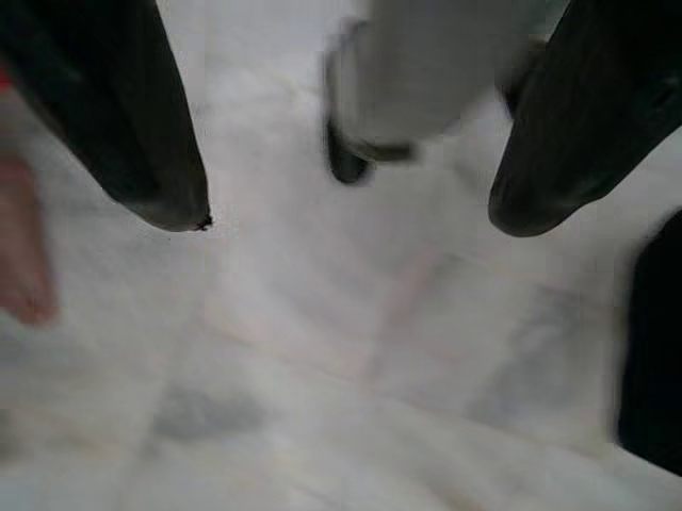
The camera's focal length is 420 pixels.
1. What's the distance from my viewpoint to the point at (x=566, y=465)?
77.2cm
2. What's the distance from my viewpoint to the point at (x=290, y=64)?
56.3cm
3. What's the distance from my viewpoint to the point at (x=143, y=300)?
60.3cm
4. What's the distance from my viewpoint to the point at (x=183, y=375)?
61.3cm
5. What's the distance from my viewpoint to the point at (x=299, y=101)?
57.1cm
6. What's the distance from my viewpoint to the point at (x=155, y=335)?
60.8cm
